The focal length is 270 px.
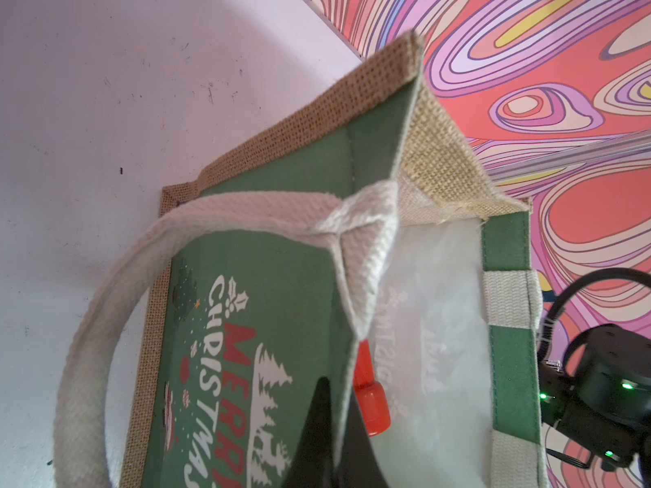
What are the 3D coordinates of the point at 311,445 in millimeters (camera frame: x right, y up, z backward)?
(-3, -45, -66)

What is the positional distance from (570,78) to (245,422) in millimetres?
760

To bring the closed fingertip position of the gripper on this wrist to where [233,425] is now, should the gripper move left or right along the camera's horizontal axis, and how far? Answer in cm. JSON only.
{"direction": "left", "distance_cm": 4.2}

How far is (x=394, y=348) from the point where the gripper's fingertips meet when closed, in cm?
18.1

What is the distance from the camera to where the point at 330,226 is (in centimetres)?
7.3

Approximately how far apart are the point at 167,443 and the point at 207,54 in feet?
1.090

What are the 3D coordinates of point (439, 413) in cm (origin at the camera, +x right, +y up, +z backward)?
(9.9, -13.8, -23.8)

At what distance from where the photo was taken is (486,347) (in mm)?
230

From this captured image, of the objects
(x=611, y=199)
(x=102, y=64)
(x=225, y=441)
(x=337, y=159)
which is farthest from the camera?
(x=611, y=199)

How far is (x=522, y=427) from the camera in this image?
21.0 centimetres

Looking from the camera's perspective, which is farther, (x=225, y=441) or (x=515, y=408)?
(x=515, y=408)

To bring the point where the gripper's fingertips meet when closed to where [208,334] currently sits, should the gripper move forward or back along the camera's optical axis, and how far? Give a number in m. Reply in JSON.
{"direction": "forward", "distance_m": 0.050}

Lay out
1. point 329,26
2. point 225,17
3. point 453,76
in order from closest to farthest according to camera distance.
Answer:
point 225,17, point 329,26, point 453,76

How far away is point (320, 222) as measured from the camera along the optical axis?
0.239 feet

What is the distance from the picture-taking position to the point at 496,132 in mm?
681

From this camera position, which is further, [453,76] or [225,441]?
[453,76]

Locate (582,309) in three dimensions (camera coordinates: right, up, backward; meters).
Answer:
(0.633, -0.150, -0.661)

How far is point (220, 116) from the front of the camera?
297 millimetres

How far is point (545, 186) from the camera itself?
0.759m

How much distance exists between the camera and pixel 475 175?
0.133 metres

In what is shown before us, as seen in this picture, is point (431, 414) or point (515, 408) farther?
point (431, 414)

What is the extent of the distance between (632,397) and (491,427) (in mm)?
144

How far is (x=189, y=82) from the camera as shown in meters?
0.276

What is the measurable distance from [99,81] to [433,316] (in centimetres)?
34.1

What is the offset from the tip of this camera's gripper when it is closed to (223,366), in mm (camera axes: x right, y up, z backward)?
(-50, -6, -35)

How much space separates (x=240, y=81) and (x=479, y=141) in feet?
2.146

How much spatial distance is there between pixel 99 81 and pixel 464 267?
0.340 m
